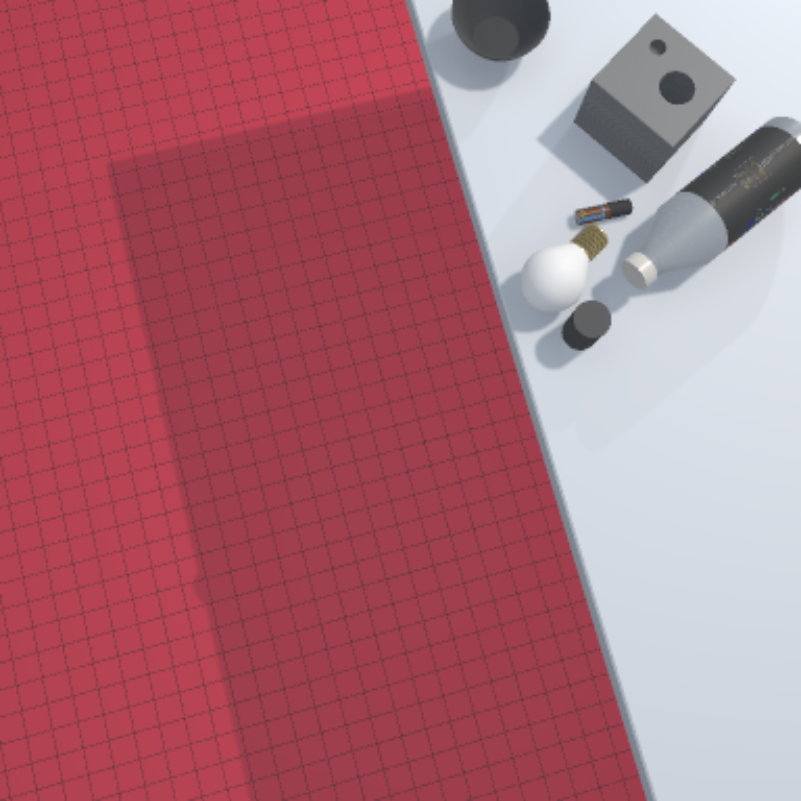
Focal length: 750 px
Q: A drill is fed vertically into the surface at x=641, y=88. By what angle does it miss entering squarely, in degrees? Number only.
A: 0
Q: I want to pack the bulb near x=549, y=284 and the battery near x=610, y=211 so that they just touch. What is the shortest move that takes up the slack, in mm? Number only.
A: 15
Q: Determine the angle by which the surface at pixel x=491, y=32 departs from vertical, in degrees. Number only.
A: 90
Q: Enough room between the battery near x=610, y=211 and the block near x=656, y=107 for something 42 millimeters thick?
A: no
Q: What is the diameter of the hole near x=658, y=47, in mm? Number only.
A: 15
